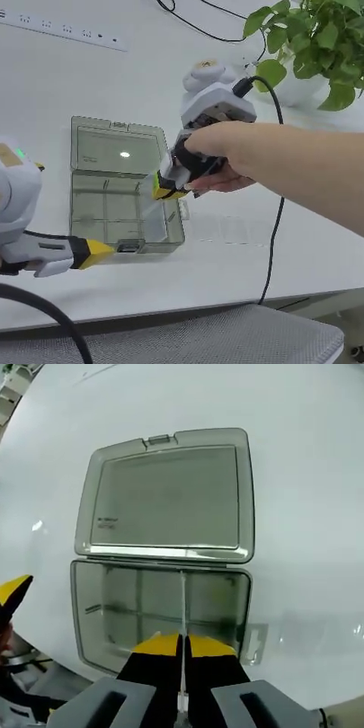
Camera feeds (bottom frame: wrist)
Comparing the surface at [287, 689] and the surface at [30, 588], the smaller distance from the camera belongs to the surface at [287, 689].
The scene depth at the surface at [139, 594] is 188 mm.
The surface at [212, 394] sits 174 mm from the camera.
The surface at [97, 427] lies at roughly 218 mm from the camera.
A string stretched from the surface at [30, 588] to the surface at [73, 533] would measure 156 mm.
